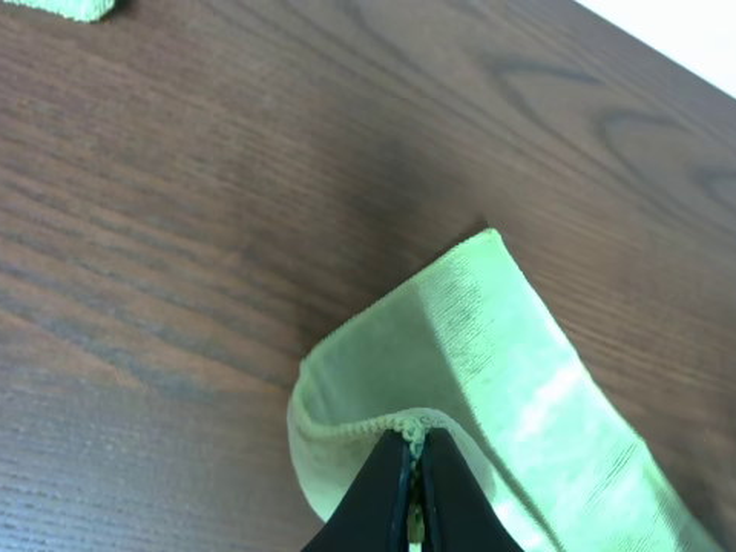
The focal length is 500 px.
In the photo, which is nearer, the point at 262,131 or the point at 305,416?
the point at 305,416

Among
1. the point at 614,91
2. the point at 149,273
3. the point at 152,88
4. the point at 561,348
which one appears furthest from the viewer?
the point at 614,91

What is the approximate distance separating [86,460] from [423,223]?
19.0 cm

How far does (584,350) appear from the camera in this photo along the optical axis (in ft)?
0.962

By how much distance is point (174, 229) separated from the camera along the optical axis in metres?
0.237

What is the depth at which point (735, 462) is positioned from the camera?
31.0 centimetres

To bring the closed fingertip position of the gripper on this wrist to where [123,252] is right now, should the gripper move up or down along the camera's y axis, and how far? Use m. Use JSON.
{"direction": "up", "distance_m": 0.044}

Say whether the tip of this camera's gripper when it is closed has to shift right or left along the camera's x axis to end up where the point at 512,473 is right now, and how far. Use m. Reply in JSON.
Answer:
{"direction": "right", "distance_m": 0.069}

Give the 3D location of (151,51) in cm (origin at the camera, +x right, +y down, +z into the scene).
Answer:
(-10.6, -11.1, 25.5)

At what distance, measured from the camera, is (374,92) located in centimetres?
29.2

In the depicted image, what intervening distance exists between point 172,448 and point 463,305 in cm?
15.6

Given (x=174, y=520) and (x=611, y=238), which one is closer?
(x=174, y=520)

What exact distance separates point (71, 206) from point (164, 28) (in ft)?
0.342

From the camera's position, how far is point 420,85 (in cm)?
30.4

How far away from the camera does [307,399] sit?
0.235 meters

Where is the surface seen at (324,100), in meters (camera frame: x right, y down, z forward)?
(-0.024, -0.097, 0.279)

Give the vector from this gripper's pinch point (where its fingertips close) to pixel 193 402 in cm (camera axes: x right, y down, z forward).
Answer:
(-8.2, 2.0, 12.6)

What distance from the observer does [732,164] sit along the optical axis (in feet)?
1.283

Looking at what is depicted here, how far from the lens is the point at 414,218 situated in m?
0.279

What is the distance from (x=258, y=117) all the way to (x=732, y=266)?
0.359 m

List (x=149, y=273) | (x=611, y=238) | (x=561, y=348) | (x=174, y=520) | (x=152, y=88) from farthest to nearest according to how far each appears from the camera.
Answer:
(x=611, y=238)
(x=561, y=348)
(x=152, y=88)
(x=149, y=273)
(x=174, y=520)

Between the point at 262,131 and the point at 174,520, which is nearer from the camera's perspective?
the point at 174,520

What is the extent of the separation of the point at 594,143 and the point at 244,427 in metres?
0.293

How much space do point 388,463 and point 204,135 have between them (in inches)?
8.57

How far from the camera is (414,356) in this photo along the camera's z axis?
25.7cm

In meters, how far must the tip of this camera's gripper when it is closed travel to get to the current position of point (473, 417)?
0.174

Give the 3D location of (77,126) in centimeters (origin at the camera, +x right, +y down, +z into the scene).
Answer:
(-13.0, -6.7, 23.5)
